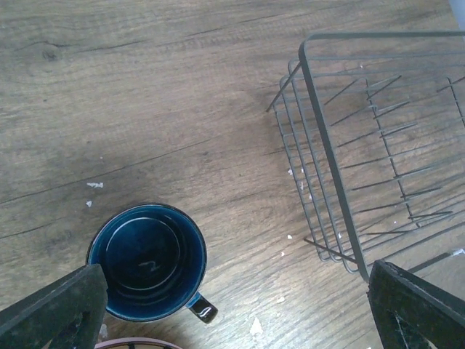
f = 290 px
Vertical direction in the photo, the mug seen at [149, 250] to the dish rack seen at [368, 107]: up.
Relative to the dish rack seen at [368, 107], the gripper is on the left.
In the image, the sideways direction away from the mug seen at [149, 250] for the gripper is right.
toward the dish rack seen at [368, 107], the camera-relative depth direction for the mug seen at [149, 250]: farther
